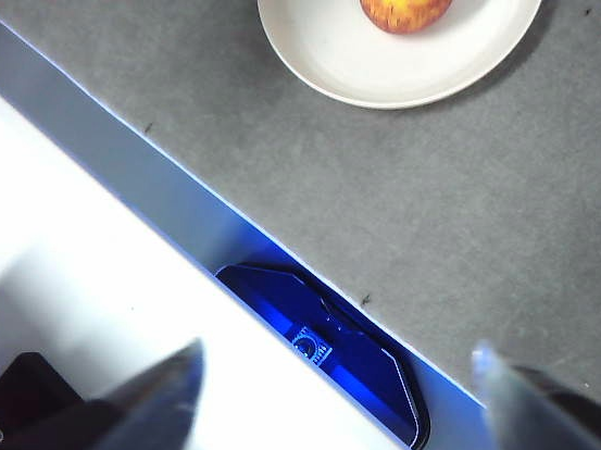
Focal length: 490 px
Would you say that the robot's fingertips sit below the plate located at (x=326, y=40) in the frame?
Yep

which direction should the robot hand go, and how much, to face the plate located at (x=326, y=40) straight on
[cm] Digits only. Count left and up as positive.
+1.2, +9.2

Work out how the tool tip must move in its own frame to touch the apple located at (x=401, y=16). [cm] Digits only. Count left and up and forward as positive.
-3.8, +10.3, +23.7

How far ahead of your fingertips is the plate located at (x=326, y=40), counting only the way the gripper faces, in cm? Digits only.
28.3

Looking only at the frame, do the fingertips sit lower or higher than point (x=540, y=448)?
Higher

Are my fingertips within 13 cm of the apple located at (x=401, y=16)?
Nope

